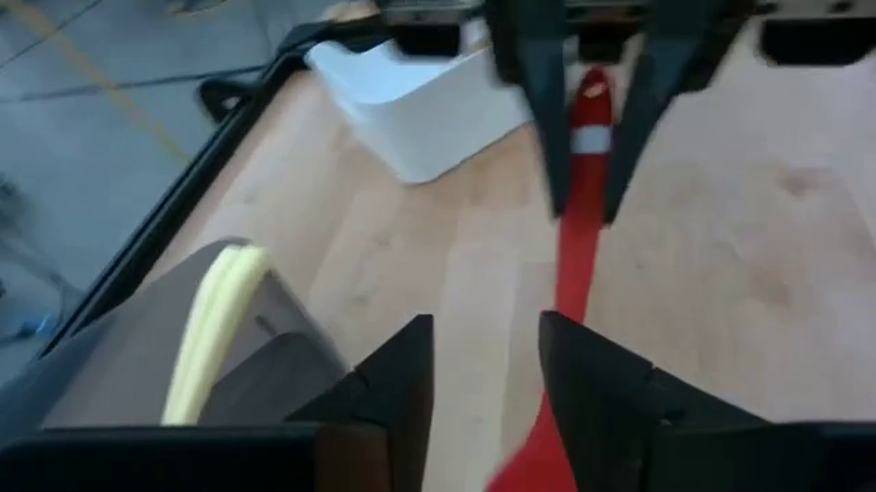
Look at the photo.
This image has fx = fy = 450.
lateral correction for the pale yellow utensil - left
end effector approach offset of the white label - 1.8 in
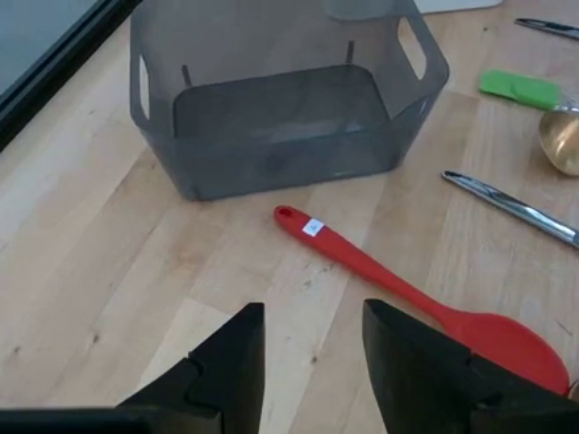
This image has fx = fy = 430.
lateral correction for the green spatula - right
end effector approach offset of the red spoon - 5.5 in
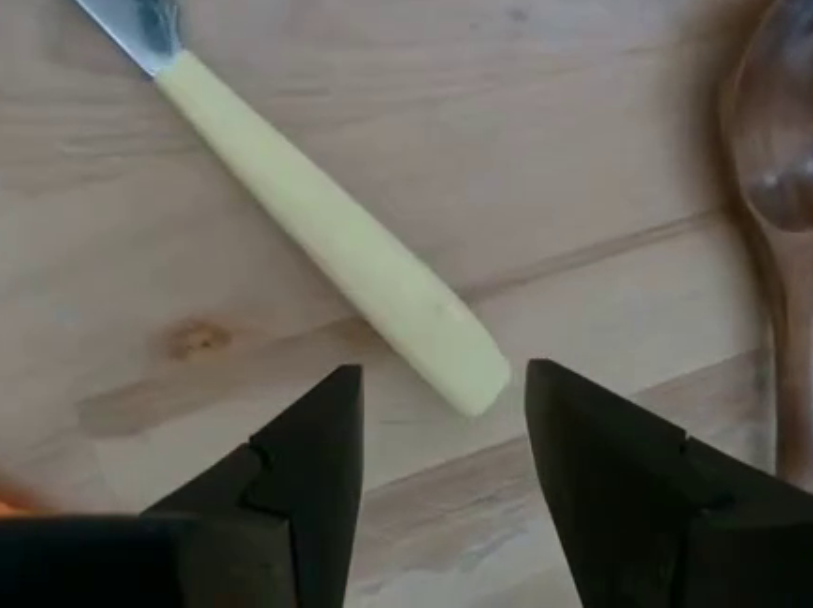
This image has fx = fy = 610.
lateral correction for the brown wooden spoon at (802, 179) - right
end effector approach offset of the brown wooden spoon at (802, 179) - 2.5 in
